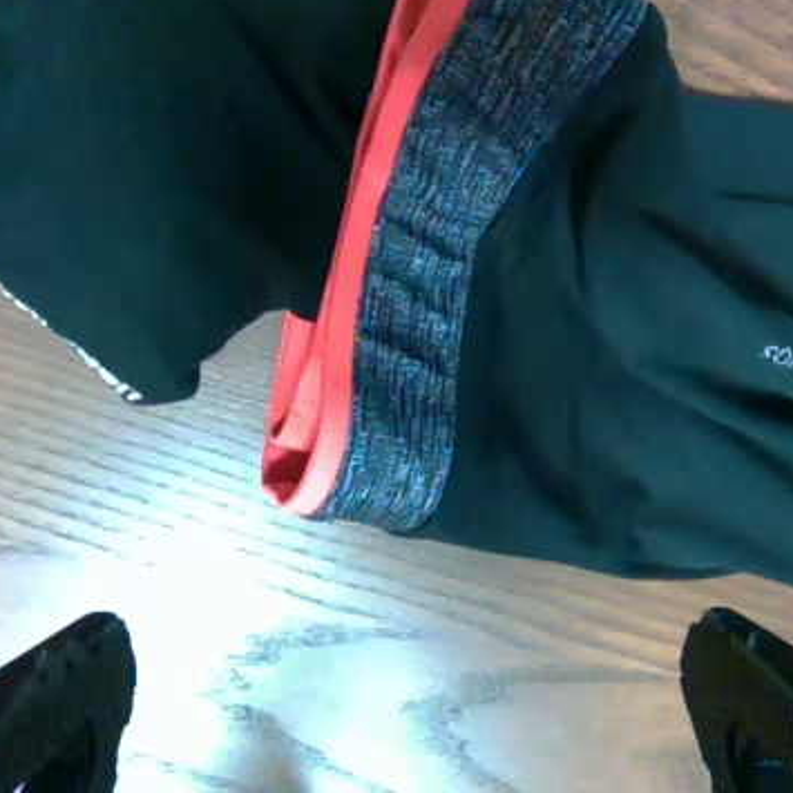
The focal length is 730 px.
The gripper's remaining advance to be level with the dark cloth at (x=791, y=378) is 19 cm.
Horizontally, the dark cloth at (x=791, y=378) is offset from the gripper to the right.
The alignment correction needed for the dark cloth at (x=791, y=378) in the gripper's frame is 15 cm right and 5 cm down.
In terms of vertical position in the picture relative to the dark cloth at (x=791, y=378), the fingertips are further down.
